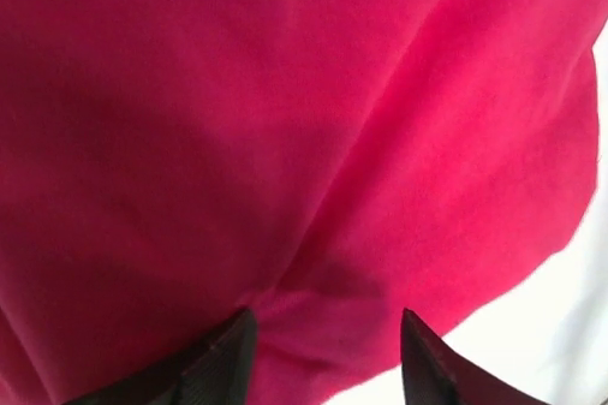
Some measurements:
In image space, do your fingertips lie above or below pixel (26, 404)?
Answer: In the photo, the fingertips are above pixel (26, 404).
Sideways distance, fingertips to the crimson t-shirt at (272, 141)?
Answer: It's 1.2 centimeters to the left.
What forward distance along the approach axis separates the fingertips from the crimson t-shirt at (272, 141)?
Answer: The crimson t-shirt at (272, 141): 1.8 centimeters.
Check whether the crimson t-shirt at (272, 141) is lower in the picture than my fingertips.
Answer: No.
